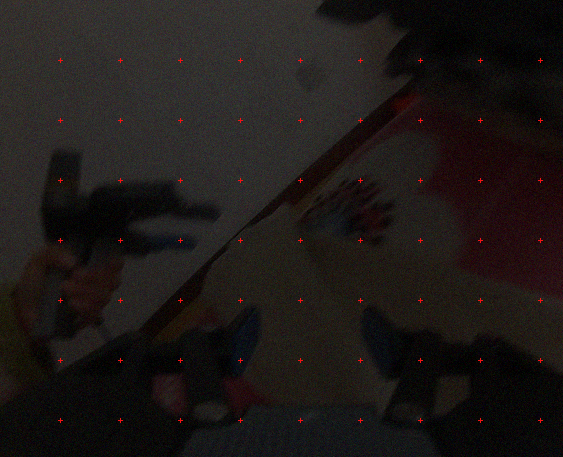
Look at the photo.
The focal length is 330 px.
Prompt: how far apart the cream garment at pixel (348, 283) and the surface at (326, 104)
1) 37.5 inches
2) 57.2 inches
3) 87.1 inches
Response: 1) 37.5 inches

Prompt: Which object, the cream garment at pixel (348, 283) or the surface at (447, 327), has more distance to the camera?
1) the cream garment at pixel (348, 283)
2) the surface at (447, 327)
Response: 1) the cream garment at pixel (348, 283)

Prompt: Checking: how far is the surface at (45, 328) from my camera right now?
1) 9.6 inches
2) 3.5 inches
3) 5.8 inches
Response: 1) 9.6 inches

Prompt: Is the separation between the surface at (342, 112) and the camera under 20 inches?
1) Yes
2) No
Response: 2) No

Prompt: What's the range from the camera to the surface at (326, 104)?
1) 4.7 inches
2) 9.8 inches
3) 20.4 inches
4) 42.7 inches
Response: 4) 42.7 inches

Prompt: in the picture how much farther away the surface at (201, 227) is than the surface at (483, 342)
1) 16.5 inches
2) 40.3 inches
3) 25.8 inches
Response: 2) 40.3 inches

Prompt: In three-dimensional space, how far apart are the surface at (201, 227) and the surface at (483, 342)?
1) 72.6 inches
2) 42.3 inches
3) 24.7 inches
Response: 2) 42.3 inches

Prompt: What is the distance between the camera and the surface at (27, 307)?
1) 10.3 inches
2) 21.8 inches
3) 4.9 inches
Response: 1) 10.3 inches

